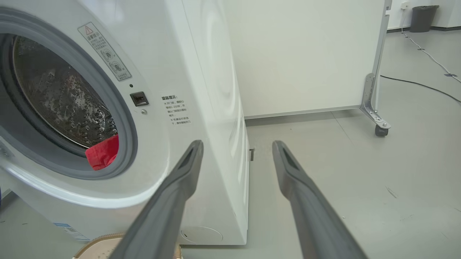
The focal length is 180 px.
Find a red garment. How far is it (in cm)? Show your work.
Position in the image: (101, 153)
Edge pixels: (100, 142), (110, 163)
Apparent size = √((110 − 100)² + (163 − 142)²) = 23 px
Actual size ≈ 4.6 cm
Distance = focal length × actual size ÷ apparent size = 180 × 4.6 ÷ 23 = 36.0 cm
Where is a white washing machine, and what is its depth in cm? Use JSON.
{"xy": [117, 65], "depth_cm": 23.3}
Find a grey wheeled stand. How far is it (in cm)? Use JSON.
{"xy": [383, 126], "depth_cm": 69.5}
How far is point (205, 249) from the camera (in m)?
0.506
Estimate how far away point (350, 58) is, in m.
0.706
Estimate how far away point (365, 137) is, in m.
0.736
